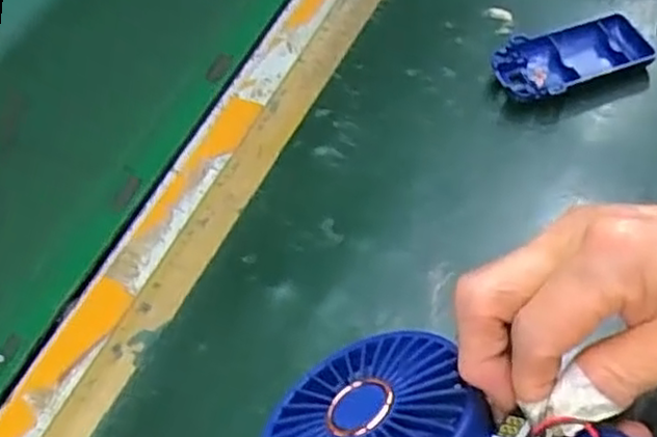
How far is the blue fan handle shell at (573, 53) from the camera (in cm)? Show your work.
Edges: (493, 77), (647, 41)
Physical size ≈ 9.5 cm
Size in pixels = √((647 - 493)² + (77 - 41)²) = 158 px
Focal length ≈ 720 px
Distance = focal length · physical size / size in pixels = 720 · 9.5 / 158 = 43.3 cm
